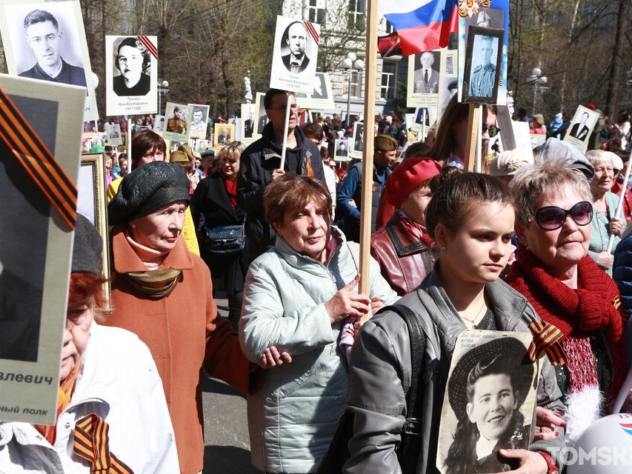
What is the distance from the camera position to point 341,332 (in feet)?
9.86

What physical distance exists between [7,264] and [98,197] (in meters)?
1.52

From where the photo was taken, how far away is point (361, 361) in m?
2.15

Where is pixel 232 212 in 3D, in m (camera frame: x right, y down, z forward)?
(-0.74, -0.22, 6.69)

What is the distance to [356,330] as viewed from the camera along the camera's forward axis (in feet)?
9.75

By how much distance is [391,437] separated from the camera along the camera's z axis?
2.08 m

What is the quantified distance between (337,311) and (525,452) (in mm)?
923

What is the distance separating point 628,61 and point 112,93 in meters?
23.0

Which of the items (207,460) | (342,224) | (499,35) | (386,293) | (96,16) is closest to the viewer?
(386,293)

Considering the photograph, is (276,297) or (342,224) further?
(342,224)

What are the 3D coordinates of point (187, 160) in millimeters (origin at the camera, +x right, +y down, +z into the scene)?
(-1593, -948, 9378)

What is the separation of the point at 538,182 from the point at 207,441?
313 cm

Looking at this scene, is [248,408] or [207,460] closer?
[248,408]

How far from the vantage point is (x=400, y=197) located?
377 cm

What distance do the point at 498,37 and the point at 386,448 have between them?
2.48 m

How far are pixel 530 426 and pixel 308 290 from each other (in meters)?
1.13

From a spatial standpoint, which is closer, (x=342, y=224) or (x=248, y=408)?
(x=248, y=408)

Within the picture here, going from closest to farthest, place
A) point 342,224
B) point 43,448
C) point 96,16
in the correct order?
point 43,448, point 342,224, point 96,16

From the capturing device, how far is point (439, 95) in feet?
29.7

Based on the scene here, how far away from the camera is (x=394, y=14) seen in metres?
4.50

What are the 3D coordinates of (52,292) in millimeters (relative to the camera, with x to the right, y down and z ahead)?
(-473, 100, 1358)

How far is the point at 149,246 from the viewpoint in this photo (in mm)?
2961

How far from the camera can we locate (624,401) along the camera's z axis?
2.72 metres
